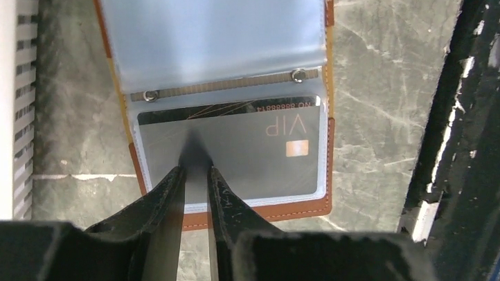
How far is the dark grey VIP credit card @ (248, 157) from where the fingertips are in centimetres?
2.8
